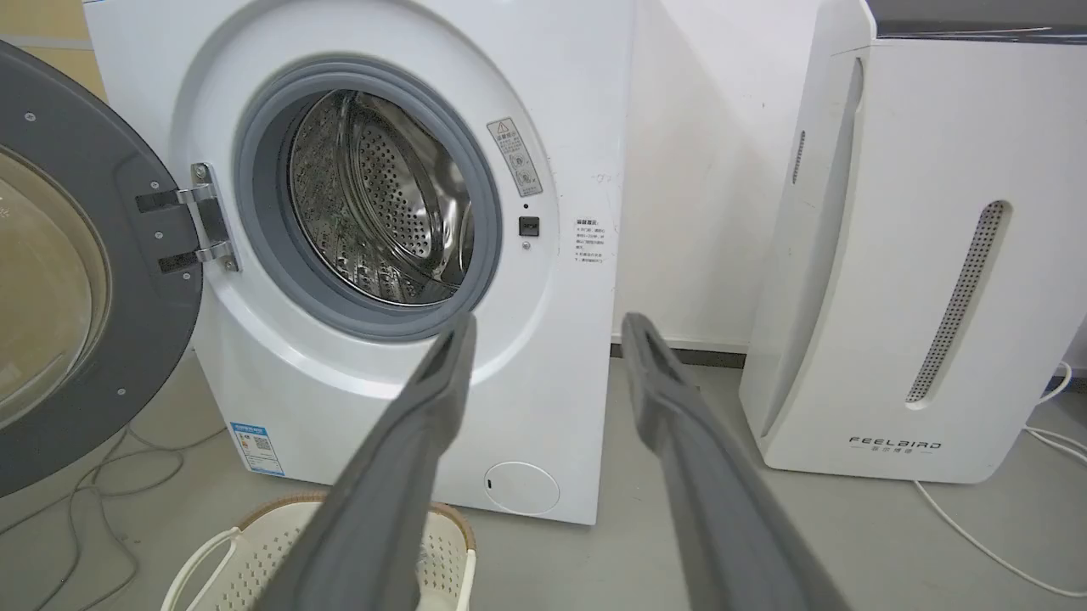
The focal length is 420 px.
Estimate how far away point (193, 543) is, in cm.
61.5
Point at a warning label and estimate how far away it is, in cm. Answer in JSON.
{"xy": [504, 130], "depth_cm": 41.8}
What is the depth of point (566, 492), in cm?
59.8
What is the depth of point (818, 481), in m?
0.715
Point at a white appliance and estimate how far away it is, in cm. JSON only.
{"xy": [922, 304], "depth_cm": 54.3}
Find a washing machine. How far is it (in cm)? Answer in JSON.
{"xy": [337, 181], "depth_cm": 82.6}
